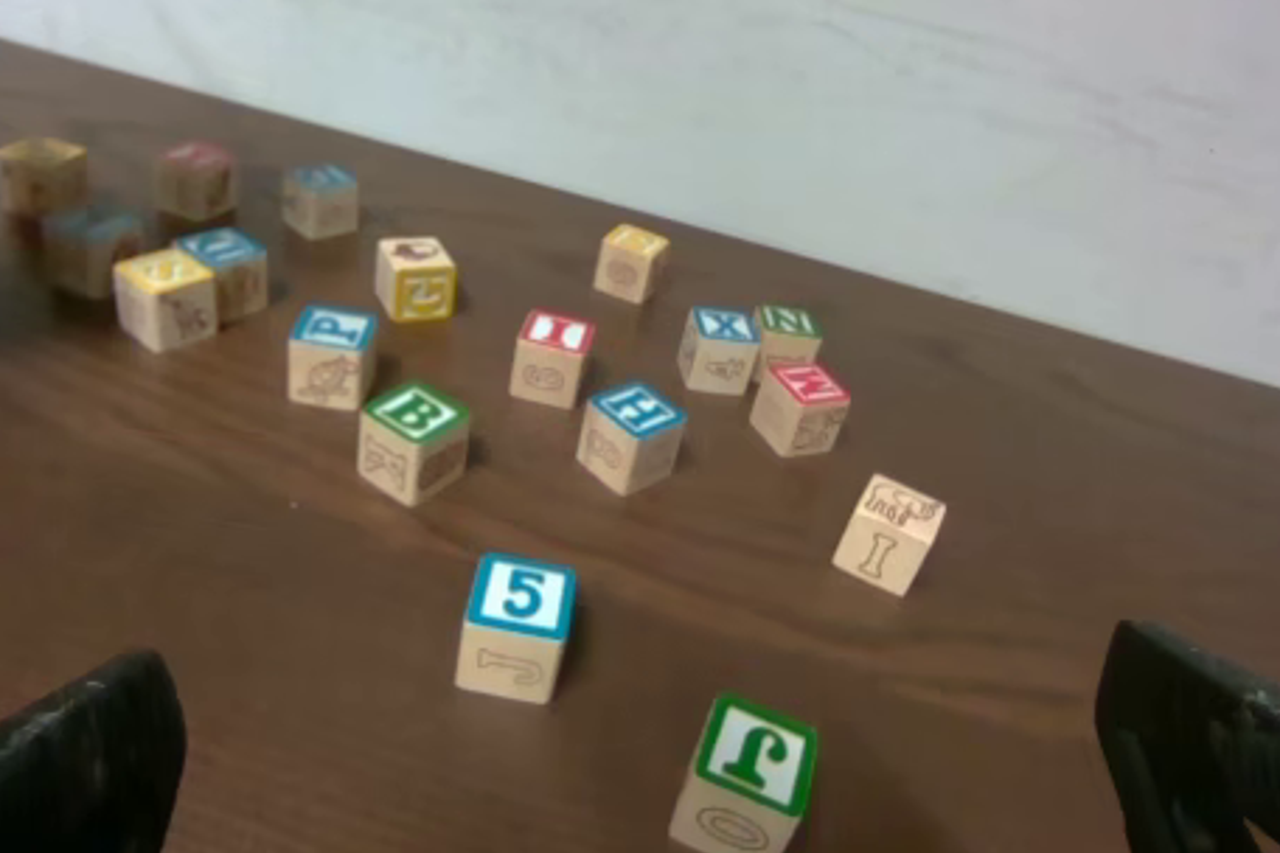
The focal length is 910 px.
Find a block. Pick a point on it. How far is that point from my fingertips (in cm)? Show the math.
Where the fingertips would meet: pixel (614, 726), depth ≈ 9.5 cm
Block: pixel (523, 593), depth ≈ 27.5 cm
Ahead = object depth - fingertip depth = 27.5 - 9.5 = 18.0 cm
Right of the fingertips ≈ -2.8 cm
Down from the fingertips ≈ 2.6 cm
Distance = √(ahead² + right² + down²) = √(18.0² + (-2.8)² + 2.6²) = 18.4 cm
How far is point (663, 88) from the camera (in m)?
0.57
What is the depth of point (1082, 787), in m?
0.29
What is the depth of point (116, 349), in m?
0.38
